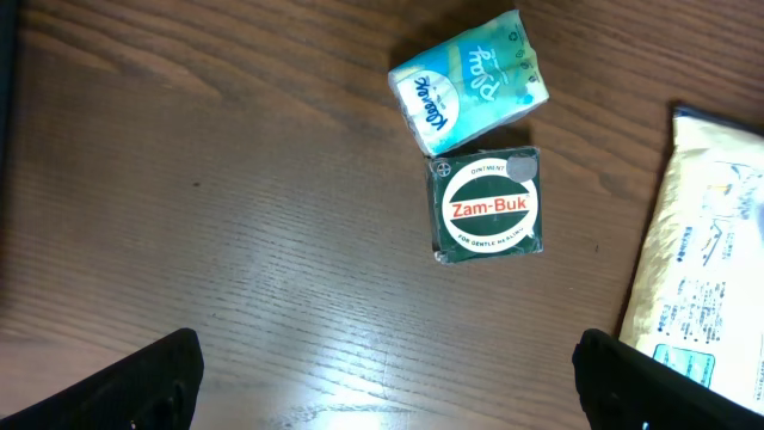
Operator: If the gripper stays put, does the green Zam-Buk box at (484,191) need to shift left to align with it?
[A] No
[B] Yes
Robot: B
Operator: Without moving the teal tissue pack, would the gripper need to be moved left to get in line with it?
[A] No
[B] Yes
Robot: A
Operator: On the screen, to get to the teal tissue pack, which vertical direction does the green Zam-Buk box at (484,191) need to take?
[A] down
[B] up
Robot: B
